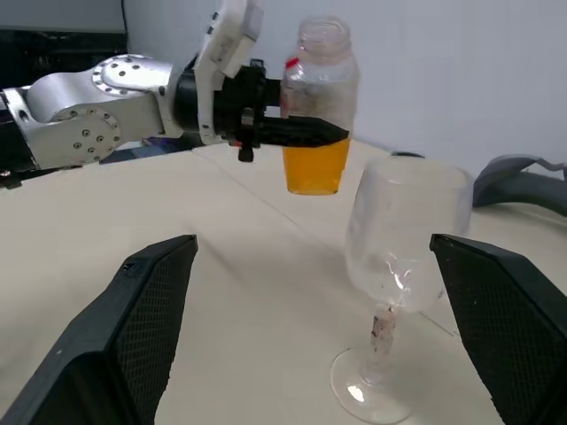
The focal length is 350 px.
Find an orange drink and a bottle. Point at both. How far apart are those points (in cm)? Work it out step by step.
Orange drink: at (314, 166), depth ≈ 29.6 cm
Bottle: at (320, 97), depth ≈ 26.0 cm
Offset across the image ≈ 4.6 cm
Depth offset = 29.6 - 26.0 = 3.6 cm
Total distance = √(offset across the image² + depth offset²) = √(4.6² + 3.6²) = 5.8 cm
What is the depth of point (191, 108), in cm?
27.2
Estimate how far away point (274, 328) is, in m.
0.31
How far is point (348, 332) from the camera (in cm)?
30.8
